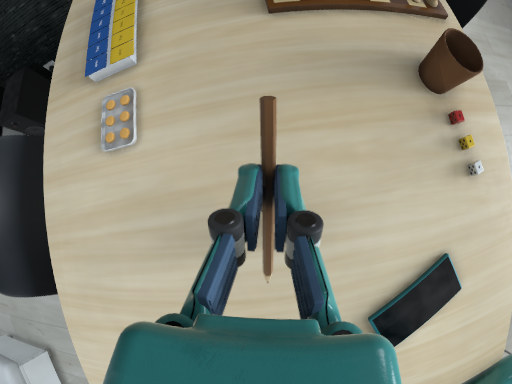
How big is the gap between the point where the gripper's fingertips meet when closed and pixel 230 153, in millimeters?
182

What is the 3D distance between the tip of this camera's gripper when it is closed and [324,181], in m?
0.18

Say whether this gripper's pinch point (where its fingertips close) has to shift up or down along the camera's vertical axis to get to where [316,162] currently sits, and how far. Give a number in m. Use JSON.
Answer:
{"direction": "up", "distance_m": 0.038}

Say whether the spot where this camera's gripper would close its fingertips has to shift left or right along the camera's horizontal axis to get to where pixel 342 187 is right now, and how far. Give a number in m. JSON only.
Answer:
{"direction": "right", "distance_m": 0.099}

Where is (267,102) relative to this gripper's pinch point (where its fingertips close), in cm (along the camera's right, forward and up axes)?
(-0.1, -2.5, 4.4)

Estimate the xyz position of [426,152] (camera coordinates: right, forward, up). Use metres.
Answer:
(0.234, 0.290, 0.054)

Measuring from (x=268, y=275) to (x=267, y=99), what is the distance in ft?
0.46

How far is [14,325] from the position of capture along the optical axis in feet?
3.68

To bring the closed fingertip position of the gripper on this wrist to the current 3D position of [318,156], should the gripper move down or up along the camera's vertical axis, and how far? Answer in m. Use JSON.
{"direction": "up", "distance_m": 0.046}

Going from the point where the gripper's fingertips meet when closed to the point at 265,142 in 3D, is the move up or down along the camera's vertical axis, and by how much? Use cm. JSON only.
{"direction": "up", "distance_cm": 2.7}

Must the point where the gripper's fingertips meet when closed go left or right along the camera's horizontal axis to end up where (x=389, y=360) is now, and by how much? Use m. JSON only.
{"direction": "right", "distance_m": 0.024}

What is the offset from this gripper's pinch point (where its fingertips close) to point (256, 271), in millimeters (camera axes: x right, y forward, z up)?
(-6, 160, -94)

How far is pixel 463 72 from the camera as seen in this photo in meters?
0.22

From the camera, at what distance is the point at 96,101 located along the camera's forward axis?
0.33 meters

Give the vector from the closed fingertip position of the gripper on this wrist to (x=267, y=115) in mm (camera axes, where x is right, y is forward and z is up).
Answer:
(-1, -21, 39)

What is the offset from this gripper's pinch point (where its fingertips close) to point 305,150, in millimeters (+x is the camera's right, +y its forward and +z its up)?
(54, 165, 53)

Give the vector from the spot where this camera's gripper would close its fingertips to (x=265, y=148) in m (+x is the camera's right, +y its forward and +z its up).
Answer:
(-0.002, -0.010, 0.024)

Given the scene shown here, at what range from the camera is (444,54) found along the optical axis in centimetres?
22.2
